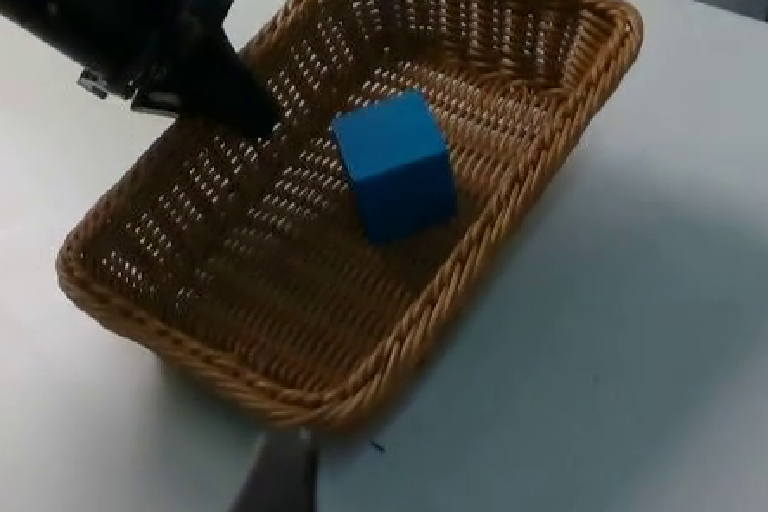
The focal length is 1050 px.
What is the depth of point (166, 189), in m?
0.562
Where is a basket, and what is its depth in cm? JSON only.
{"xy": [317, 402], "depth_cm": 44.2}
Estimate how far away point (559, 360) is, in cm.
51.9
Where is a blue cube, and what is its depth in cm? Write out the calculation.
Location: (395, 166)
Edges: (375, 102), (420, 230)
Apparent size = √((420 − 375)² + (230 − 102)²) = 136 px
Real size ≈ 7.4 cm
Depth = focal length × real size ÷ apparent size = 1050 × 7.4 ÷ 136 = 57.1 cm
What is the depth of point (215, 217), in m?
0.587
